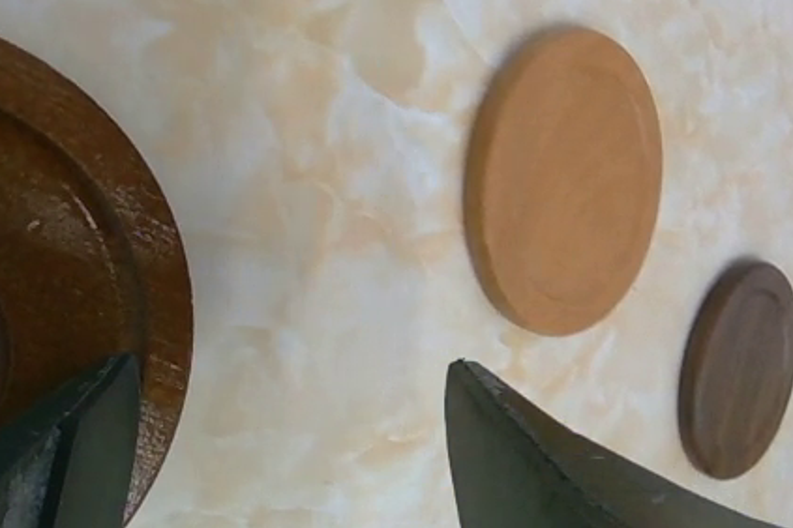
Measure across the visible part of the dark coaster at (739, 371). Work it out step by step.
Physical size ~ 8.8 cm
Edge pixels: (721, 478), (755, 262)
Size in pixels = sqrt((755 - 721)**2 + (478 - 262)**2) = 219 px
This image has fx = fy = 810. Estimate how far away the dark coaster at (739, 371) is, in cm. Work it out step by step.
Distance = focal length * physical size / size in pixels = 810 * 8.8 / 219 = 32.5 cm
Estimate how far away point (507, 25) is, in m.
0.220
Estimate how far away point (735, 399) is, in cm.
32.4
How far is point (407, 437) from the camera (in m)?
0.218
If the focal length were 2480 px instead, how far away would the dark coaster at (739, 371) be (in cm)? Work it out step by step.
Distance = focal length * physical size / size in pixels = 2480 * 8.8 / 219 = 99.7 cm
